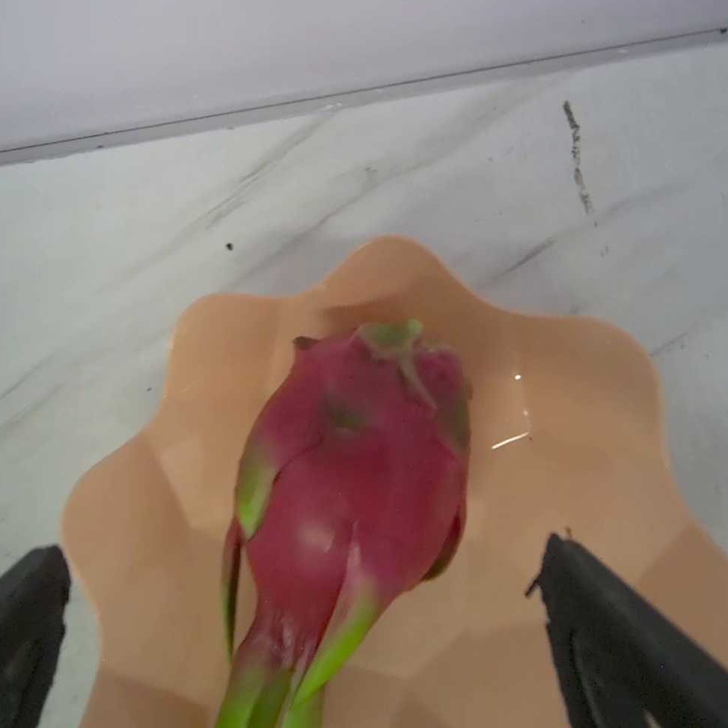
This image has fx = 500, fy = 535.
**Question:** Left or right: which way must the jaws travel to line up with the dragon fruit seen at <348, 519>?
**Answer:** right

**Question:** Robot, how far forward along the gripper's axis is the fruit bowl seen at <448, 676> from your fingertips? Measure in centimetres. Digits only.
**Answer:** 5.4

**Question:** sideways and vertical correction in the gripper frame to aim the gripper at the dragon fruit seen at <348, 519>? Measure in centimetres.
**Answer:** 1.6 right, 5.2 down

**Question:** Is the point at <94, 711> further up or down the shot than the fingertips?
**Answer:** down

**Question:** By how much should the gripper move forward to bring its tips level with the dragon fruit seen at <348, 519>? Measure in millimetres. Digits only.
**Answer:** 56

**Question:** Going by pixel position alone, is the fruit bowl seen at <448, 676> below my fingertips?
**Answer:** yes

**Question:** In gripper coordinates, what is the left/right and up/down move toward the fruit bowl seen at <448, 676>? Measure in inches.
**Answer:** 2.4 right, 5.2 down

